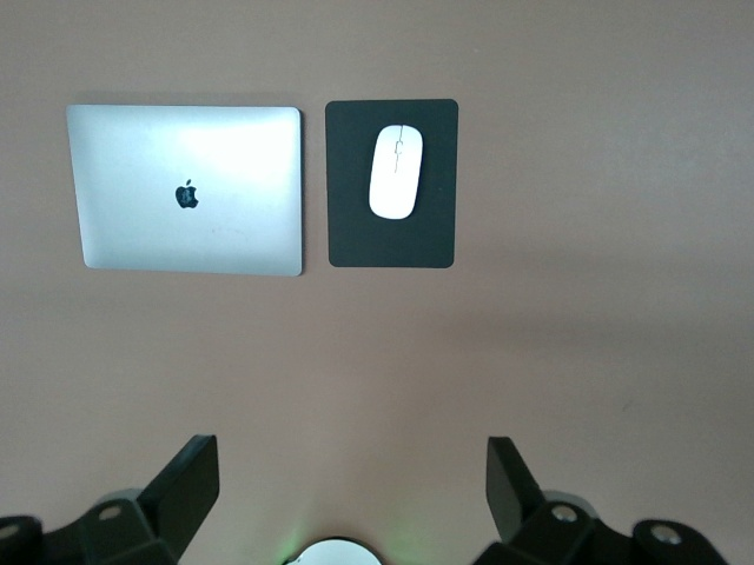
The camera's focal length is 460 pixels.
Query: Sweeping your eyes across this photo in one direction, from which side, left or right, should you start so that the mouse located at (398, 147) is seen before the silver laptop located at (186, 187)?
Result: Right.
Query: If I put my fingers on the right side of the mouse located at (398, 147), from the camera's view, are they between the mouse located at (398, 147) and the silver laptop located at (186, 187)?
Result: No.
